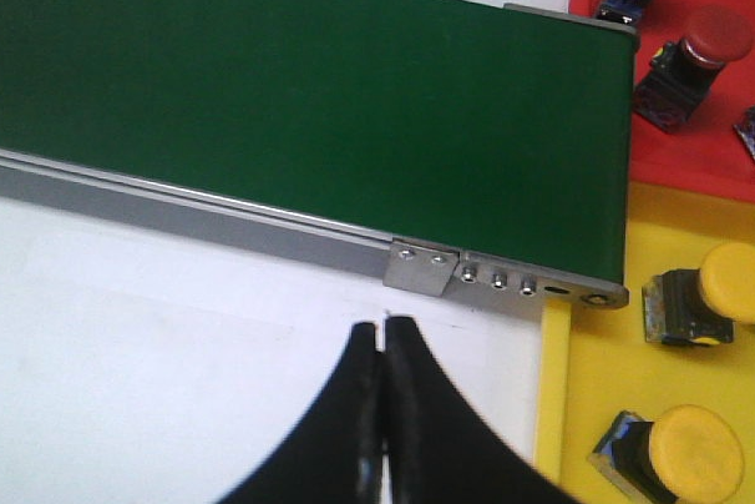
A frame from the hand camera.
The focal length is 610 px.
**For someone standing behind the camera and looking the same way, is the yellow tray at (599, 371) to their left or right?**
Right.

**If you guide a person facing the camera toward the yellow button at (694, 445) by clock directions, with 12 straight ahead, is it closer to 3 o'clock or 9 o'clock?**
9 o'clock.

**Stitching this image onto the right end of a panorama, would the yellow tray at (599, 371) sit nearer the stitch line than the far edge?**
No.

